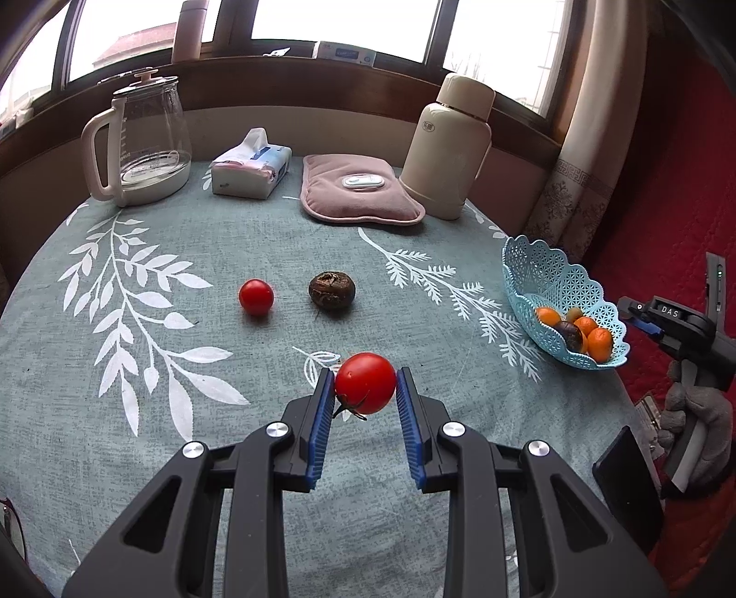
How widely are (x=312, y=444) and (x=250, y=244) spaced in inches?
10.16

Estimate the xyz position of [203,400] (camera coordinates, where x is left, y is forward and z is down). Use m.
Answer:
(0.110, 0.163, 0.066)

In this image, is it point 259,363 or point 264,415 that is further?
point 259,363

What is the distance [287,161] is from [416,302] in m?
0.322

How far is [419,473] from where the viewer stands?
0.065 meters

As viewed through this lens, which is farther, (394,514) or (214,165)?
(214,165)

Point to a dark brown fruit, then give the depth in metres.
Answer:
[331,291], 0.237 metres

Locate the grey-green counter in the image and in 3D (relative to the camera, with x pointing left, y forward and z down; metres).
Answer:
(230, 258), at (0.137, 0.264, -0.046)

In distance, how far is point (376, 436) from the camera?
0.175 metres

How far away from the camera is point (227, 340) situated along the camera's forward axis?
0.659 ft

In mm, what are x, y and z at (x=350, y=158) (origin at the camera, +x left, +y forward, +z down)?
(24, 431, -243)

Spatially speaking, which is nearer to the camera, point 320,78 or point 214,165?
point 214,165

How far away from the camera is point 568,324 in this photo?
0.744 feet

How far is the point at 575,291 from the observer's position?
0.337 m

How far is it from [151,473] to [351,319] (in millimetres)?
201

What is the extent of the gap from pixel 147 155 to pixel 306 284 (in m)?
0.362

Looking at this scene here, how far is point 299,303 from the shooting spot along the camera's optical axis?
0.808 feet

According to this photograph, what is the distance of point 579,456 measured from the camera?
0.575ft

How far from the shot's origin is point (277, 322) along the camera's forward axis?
226 millimetres
